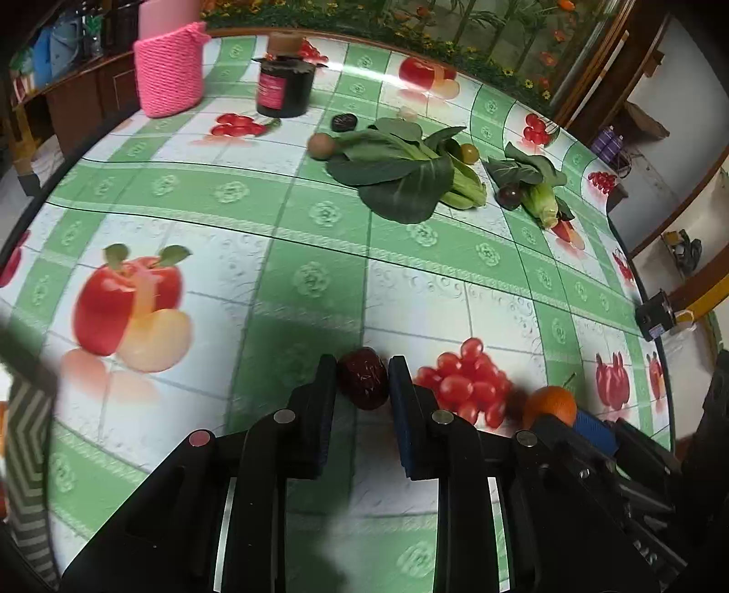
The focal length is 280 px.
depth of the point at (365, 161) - 19.3 cm
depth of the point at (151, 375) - 10.3 cm
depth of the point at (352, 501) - 10.2 cm
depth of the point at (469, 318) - 16.7 cm
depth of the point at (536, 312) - 18.8 cm
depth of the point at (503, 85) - 80.4 cm
